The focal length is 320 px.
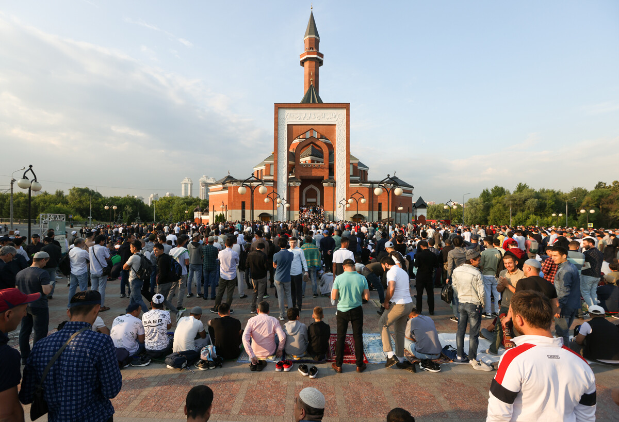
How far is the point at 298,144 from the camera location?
3909 centimetres

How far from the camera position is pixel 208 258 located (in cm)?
859

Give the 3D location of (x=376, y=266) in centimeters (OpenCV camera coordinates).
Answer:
(170, 141, 805)

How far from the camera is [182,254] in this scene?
7719 millimetres

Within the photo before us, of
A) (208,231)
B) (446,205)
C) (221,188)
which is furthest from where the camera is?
(221,188)

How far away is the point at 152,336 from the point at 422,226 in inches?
834

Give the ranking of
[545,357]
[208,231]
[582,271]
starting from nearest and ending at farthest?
1. [545,357]
2. [582,271]
3. [208,231]

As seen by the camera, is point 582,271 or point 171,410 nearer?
point 171,410

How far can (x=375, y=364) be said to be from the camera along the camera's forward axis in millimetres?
5023

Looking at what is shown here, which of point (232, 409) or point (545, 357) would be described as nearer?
point (545, 357)

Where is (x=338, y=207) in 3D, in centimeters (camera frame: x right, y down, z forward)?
(353, -47, 3822)

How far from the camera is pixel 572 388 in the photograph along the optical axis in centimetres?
179

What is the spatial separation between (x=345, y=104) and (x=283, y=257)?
114 feet

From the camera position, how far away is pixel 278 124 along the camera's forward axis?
38.4 meters

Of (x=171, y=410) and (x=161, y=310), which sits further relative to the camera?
(x=161, y=310)

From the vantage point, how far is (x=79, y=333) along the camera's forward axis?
2258 mm

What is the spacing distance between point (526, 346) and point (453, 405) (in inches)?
102

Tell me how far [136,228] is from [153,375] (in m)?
17.2

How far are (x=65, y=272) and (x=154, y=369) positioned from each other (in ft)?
14.4

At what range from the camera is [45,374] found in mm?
2121

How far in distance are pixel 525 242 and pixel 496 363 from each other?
7156 millimetres

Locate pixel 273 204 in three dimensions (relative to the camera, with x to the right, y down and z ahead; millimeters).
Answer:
(-4247, -764, 37438)

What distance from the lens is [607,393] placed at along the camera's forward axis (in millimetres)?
4133
